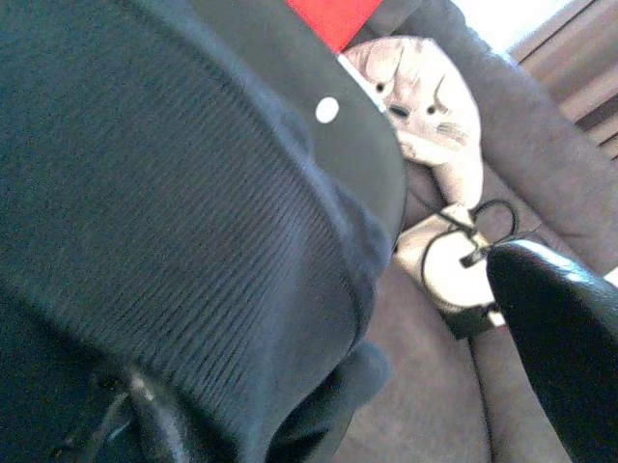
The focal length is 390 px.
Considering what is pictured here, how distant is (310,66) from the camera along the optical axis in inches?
14.48

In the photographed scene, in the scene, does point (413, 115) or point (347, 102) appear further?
point (413, 115)

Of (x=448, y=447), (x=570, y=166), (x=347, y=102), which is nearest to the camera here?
(x=347, y=102)

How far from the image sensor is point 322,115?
38.1 cm

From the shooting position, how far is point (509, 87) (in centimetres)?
97.2

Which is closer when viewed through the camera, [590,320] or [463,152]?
[590,320]

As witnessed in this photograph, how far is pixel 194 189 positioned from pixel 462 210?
0.91 metres

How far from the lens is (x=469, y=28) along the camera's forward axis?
3.243 feet

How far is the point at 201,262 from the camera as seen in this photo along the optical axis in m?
0.06

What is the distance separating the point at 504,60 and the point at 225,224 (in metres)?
1.15

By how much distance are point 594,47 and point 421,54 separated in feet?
2.07

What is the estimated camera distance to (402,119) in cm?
84.7

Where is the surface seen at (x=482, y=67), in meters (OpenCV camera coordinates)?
(0.429, -0.402, 0.964)

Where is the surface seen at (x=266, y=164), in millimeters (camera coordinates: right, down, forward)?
(-8, -11, 67)

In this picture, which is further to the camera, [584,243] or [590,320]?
[584,243]

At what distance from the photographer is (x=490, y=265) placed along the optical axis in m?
0.10

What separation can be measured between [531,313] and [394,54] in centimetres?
84.9

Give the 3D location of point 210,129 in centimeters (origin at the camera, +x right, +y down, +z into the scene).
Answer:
(-1.6, -1.6, 6.4)

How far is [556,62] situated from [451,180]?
22.81 inches

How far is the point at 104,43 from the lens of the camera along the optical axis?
0.197 ft

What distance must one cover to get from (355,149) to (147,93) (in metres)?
0.36

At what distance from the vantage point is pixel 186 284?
0.06 m

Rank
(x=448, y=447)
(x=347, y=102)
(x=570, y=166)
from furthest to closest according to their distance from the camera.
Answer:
1. (x=570, y=166)
2. (x=448, y=447)
3. (x=347, y=102)
